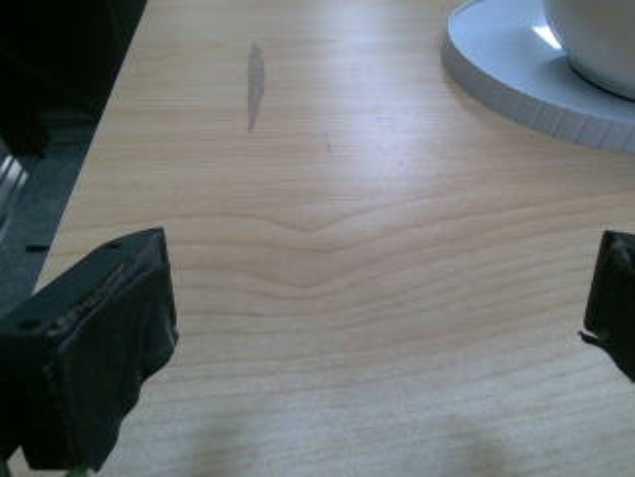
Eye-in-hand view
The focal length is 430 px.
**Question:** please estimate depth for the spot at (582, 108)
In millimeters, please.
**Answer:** 195 mm

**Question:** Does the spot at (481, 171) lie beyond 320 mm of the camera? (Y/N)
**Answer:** N

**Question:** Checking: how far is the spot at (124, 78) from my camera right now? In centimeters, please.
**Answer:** 23.3 cm

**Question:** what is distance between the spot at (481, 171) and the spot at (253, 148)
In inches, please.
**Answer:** 4.0 in

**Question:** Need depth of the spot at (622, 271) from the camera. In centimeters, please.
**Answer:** 7.8 cm

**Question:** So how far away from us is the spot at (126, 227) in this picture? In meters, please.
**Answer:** 0.159 m

